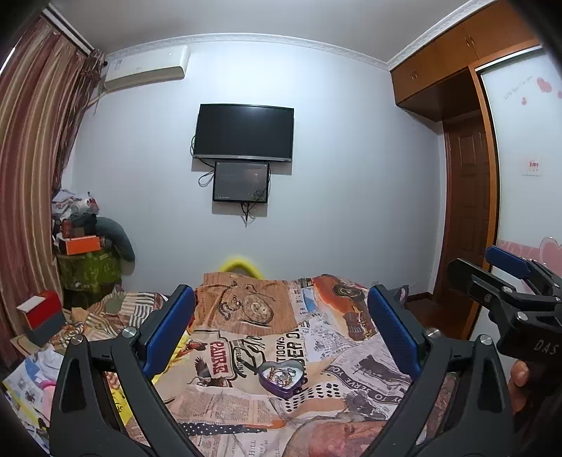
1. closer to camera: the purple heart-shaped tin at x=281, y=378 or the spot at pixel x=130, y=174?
Pretty sure it's the purple heart-shaped tin at x=281, y=378.
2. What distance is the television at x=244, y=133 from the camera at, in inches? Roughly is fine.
58 inches from the camera.
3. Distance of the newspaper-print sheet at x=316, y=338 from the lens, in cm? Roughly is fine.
56 centimeters from the camera.
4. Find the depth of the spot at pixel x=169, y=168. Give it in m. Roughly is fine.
Maybe 1.47 meters.
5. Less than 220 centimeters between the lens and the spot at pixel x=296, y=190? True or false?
true
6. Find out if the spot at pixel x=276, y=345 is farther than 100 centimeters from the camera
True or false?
false
